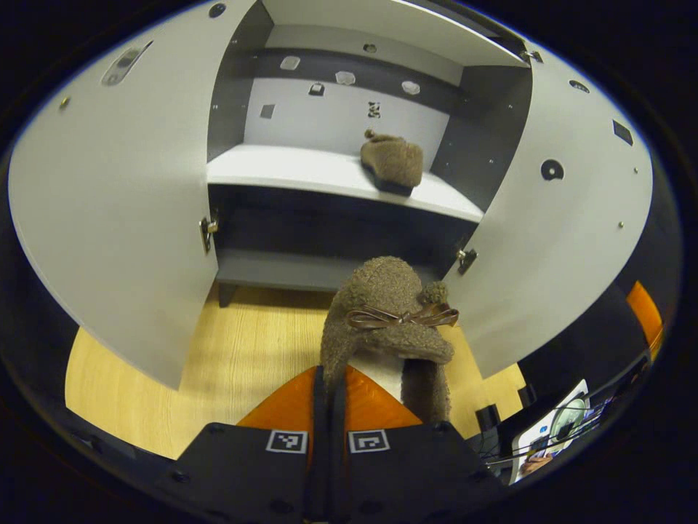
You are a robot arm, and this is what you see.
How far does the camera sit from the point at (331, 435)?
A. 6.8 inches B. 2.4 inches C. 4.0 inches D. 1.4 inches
B.
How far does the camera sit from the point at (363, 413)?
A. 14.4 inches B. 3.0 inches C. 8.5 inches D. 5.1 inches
B.
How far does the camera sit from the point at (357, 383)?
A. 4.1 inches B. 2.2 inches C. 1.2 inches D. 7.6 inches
A.
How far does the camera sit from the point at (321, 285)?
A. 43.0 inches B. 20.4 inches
B.
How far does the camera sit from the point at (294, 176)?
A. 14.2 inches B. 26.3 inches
A.
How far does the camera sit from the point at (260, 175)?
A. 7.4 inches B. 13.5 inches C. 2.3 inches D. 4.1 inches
B.
